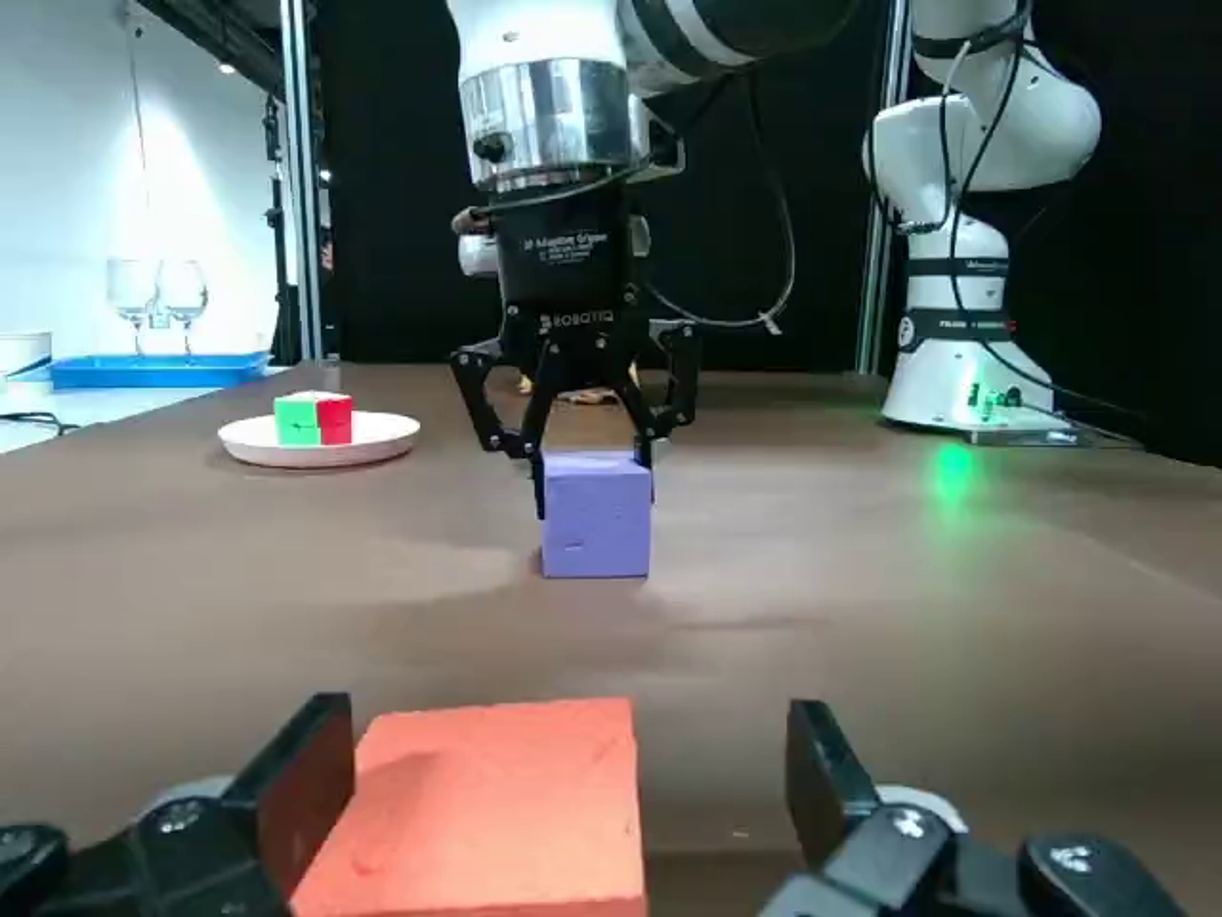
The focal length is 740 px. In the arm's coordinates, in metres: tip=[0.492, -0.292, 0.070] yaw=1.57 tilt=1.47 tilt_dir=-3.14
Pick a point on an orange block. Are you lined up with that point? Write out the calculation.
Orange block: at (489, 814)
Spot straight below the gripper: (575, 743)
Gap right in the picture ≈ -0.014 m
Gap up in the picture ≈ -0.022 m
Picture right, in the arm's axes = (cos(yaw), sin(yaw)) = (cos(1.57), sin(1.57)) = (0.001, 1.000)
Picture up, in the arm's axes = (-sin(yaw), cos(yaw)) = (-1.000, 0.001)
Move = gap right · picture right + gap up · picture up = -0.014 · (0.001, 1.000) + (-0.022) · (-1.000, 0.001) = (0.022, -0.014) m
Target = tip + move = (0.492, -0.292) + (0.022, -0.014) = (0.514, -0.306) m
Length of the move = √(0.022² + (-0.014)²) = 0.026 m
Lined up (within 0.02 m)? 0.026 ≥ 0.02, so no
